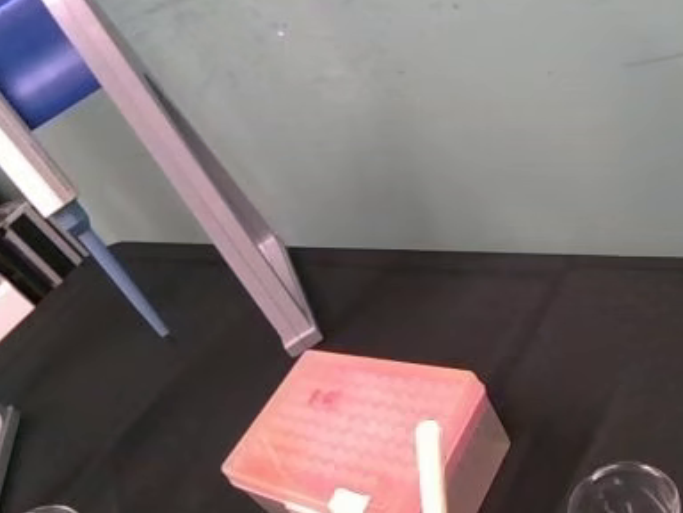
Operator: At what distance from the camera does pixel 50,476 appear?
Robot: 536 mm
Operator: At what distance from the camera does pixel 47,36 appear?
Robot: 430 mm
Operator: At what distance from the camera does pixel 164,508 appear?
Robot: 442 mm
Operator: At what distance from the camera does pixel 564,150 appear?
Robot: 728 mm
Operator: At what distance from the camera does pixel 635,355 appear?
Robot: 343 mm
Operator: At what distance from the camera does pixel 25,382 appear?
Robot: 686 mm
